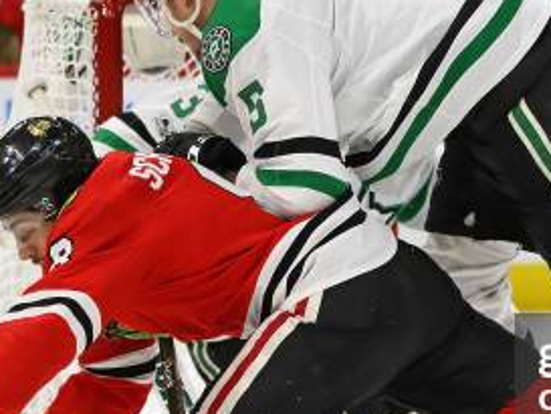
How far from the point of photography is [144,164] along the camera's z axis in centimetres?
763

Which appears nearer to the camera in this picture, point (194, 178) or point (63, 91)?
point (194, 178)

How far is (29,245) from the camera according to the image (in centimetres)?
779

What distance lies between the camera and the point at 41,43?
9.67 meters

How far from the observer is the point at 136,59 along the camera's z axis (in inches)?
386

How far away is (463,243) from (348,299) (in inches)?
52.6

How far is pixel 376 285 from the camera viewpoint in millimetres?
7725

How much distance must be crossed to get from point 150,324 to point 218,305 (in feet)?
0.48

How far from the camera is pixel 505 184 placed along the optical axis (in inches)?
339

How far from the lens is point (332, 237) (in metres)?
7.74

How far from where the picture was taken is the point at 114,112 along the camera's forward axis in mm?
9597

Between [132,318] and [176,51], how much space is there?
89.8 inches

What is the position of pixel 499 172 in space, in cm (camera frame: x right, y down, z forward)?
(37, -6, 857)

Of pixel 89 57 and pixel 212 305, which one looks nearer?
pixel 212 305

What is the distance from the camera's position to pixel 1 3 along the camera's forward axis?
51.7 ft

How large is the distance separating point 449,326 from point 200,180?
50 centimetres

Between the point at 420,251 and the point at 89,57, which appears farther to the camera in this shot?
the point at 89,57

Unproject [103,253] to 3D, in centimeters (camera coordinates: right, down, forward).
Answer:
(-24, 7, 736)

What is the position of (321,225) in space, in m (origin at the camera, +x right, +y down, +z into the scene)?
(0.07, 0.03, 7.75)

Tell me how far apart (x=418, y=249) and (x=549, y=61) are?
531mm

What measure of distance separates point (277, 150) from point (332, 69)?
0.39m
